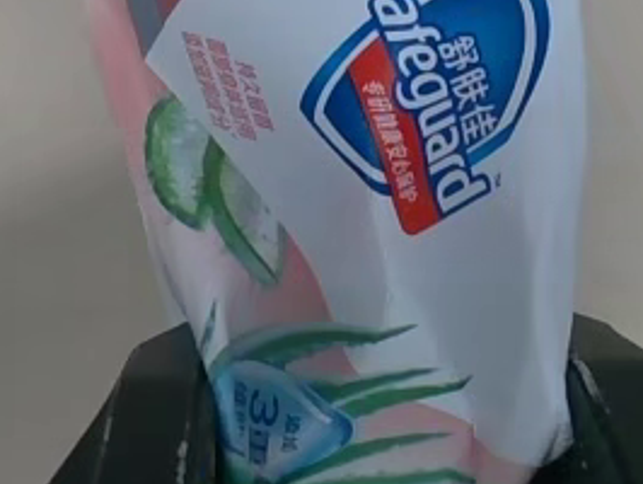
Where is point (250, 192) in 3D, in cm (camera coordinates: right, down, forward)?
(-0.6, -0.4, 7.3)

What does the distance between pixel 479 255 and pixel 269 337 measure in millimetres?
17

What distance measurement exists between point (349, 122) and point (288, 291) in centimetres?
1.4

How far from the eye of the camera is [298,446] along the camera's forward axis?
0.07 metres

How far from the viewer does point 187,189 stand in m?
0.07

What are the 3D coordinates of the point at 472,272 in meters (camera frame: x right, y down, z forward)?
(0.011, 0.002, 0.072)

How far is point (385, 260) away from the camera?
0.07 metres

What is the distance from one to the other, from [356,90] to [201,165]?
1.3 cm

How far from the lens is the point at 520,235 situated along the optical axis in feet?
0.24

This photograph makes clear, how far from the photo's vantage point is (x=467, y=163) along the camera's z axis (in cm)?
7.3

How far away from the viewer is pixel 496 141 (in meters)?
0.07

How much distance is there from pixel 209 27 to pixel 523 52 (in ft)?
0.08

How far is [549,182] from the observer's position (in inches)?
2.92

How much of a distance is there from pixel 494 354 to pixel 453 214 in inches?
0.43

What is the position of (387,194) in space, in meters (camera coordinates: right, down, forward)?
(0.005, -0.004, 0.071)

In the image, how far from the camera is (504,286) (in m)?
0.07

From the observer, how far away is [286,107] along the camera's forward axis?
73 mm
